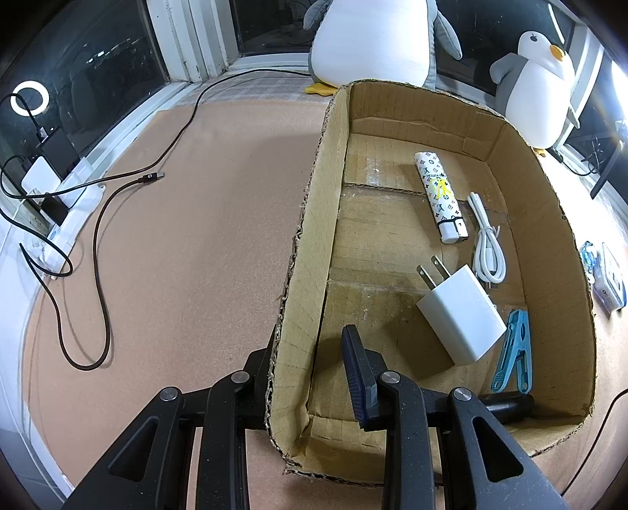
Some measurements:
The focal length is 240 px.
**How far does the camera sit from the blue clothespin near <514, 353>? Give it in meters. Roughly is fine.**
The distance from the camera to the blue clothespin near <514, 353> is 0.10 m.

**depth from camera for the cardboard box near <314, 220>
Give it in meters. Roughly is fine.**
From the look of it, the cardboard box near <314, 220> is 0.11 m from the camera.

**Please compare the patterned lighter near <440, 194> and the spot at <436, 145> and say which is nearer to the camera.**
Of the patterned lighter near <440, 194> and the spot at <436, 145>, the lower depth value goes to the patterned lighter near <440, 194>.

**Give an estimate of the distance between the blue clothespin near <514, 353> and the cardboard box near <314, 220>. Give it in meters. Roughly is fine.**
The blue clothespin near <514, 353> and the cardboard box near <314, 220> sit about 0.14 m from each other.

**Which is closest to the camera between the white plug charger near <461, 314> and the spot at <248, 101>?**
Measured from the camera, the closer of the white plug charger near <461, 314> and the spot at <248, 101> is the white plug charger near <461, 314>.

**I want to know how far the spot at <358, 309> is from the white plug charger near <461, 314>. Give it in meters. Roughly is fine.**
The Euclidean distance from the spot at <358, 309> to the white plug charger near <461, 314> measures 0.06 m.

